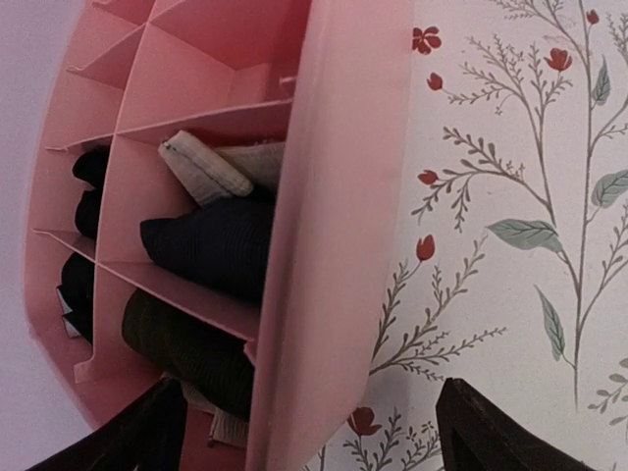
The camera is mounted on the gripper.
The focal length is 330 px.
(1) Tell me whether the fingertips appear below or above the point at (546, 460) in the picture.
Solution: above
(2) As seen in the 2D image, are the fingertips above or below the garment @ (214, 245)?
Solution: below
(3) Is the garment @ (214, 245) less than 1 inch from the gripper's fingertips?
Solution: no
